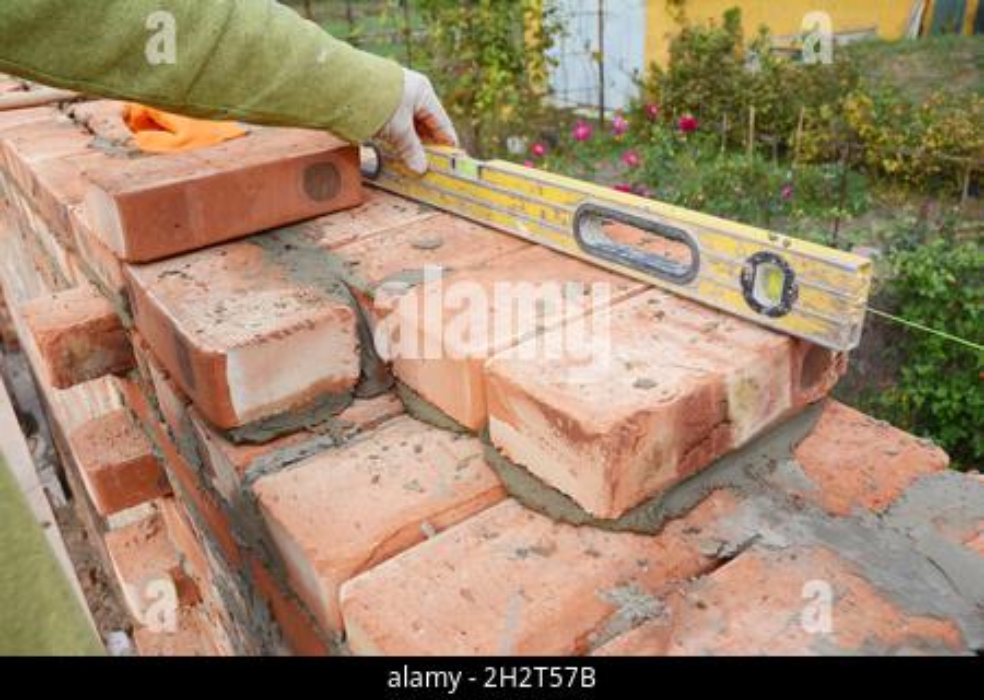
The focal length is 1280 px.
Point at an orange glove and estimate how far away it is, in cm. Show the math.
Pixel: (176, 130)
Edge pixels: (127, 125), (243, 134)
Apparent span = √((243 − 127)² + (134 − 125)²) = 116 px
True span ≈ 11.8 cm
Distance = focal length × true span ÷ apparent span = 1280 × 11.8 ÷ 116 = 130.2 cm
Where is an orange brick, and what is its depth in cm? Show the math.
Pixel: (521, 585)
Edge pixels: (342, 611), (700, 554)
Apparent span = √((700 − 342)² + (611 − 554)²) = 363 px
True span ≈ 24.4 cm
Distance = focal length × true span ÷ apparent span = 1280 × 24.4 ÷ 363 = 86.0 cm
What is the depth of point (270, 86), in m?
1.01
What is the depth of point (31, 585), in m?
0.70
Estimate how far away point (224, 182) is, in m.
1.11
